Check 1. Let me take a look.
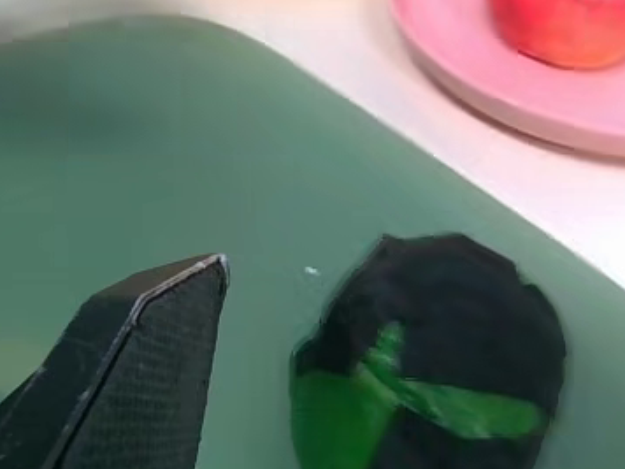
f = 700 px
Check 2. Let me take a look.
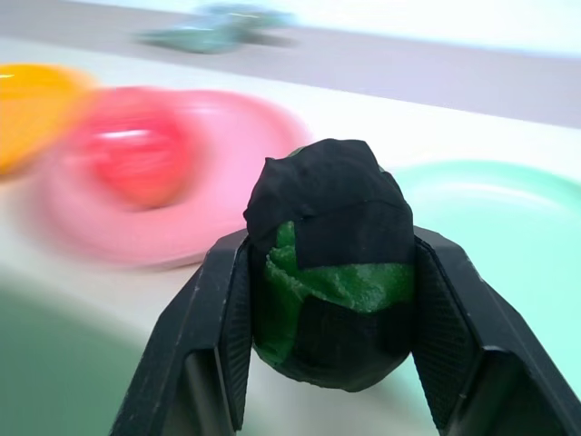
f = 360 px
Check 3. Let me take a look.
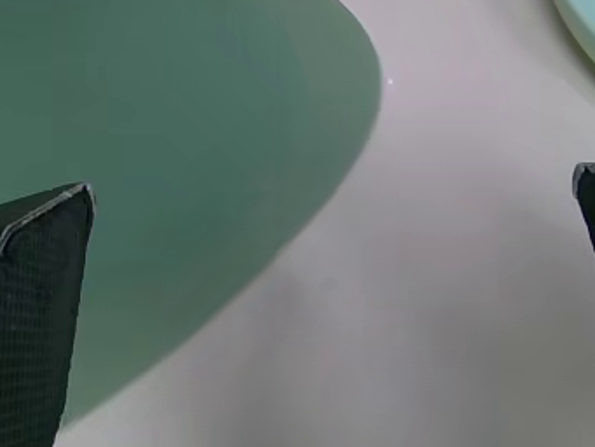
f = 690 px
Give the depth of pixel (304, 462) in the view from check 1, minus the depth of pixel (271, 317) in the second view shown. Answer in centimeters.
7.1

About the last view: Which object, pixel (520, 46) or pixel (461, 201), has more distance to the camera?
pixel (520, 46)

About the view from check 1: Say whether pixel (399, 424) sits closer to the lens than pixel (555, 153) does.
yes

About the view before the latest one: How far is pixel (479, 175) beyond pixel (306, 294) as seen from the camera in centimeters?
18.2

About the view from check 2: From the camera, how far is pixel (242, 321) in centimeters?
7.0

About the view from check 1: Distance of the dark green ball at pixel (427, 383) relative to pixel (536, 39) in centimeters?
18.6

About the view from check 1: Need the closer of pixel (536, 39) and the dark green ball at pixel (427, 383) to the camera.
dark green ball at pixel (427, 383)

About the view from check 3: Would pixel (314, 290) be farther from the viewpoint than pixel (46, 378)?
yes

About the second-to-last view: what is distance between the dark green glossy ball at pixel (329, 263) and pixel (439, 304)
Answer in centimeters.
2.2

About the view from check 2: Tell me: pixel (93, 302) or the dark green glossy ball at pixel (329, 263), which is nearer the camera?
dark green glossy ball at pixel (329, 263)

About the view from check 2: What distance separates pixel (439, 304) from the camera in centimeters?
6.7

